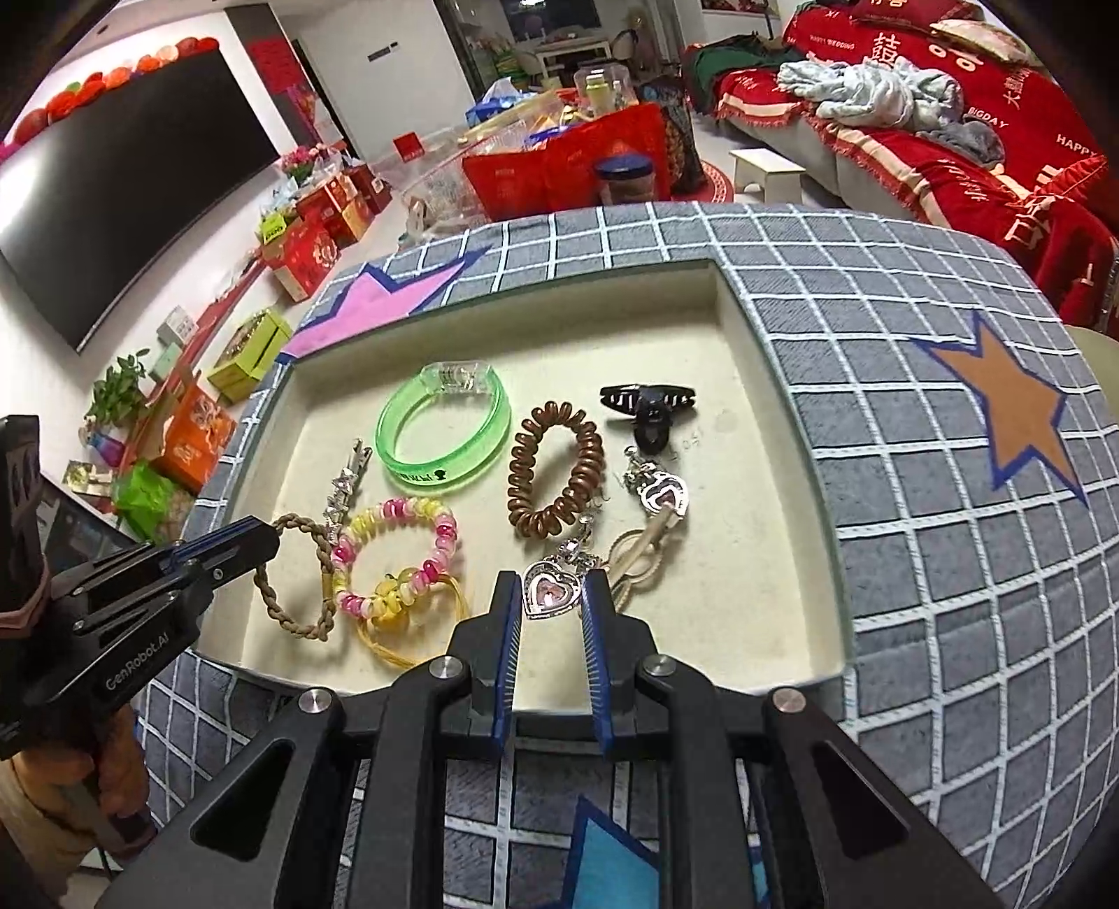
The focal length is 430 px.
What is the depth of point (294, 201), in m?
1.788
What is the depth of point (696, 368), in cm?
20.5
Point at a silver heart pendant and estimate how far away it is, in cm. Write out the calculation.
Position in the image: (553, 591)
Edge pixels: (552, 561), (552, 617)
Size in the image = 617 − 561 = 56 px
Real size ≈ 1.8 cm
Depth = focal length × real size / size in the image = 430 × 1.8 / 56 = 13.8 cm
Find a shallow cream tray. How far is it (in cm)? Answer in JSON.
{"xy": [743, 600], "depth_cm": 14.4}
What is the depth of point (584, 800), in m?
0.121
